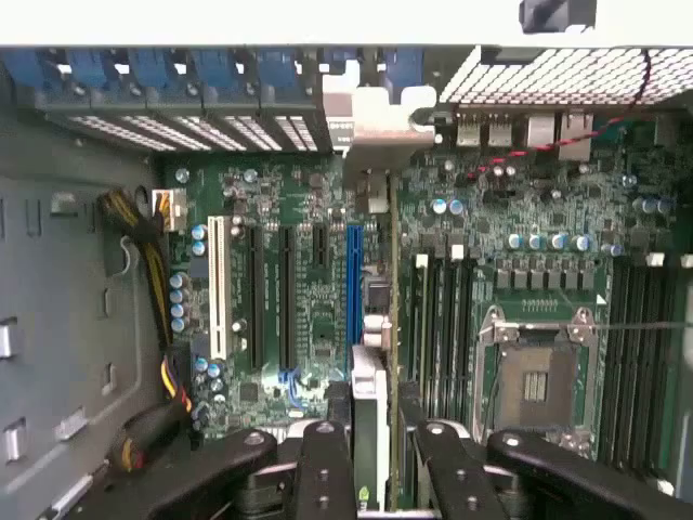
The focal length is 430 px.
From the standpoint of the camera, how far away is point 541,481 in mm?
91

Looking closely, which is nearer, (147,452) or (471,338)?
(147,452)

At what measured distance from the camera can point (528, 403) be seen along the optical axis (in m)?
0.271

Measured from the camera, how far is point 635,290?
0.864ft

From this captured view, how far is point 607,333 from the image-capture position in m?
0.268

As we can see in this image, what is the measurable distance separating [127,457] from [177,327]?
7.7 cm

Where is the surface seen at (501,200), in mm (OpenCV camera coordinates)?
(97, -40, 264)

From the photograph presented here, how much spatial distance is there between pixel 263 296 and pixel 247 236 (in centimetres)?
3.9

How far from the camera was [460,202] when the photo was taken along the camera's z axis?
26.4 cm

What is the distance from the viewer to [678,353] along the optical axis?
265mm

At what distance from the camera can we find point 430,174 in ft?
0.867

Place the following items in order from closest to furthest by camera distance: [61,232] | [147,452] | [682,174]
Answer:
[61,232] < [147,452] < [682,174]

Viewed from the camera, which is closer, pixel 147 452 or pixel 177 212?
pixel 147 452

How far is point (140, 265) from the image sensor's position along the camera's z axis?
0.243m

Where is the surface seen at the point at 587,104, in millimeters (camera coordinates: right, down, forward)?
(125, -83, 219)

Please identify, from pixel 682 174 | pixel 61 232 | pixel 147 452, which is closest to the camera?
pixel 61 232

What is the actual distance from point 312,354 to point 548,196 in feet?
0.584

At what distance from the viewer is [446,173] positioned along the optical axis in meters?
0.264

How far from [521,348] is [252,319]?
0.171m

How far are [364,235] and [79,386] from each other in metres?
0.169

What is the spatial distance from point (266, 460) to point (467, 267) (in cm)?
19.9

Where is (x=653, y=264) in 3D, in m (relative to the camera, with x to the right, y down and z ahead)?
(0.184, 0.000, 0.251)

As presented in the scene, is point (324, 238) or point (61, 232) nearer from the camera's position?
point (61, 232)
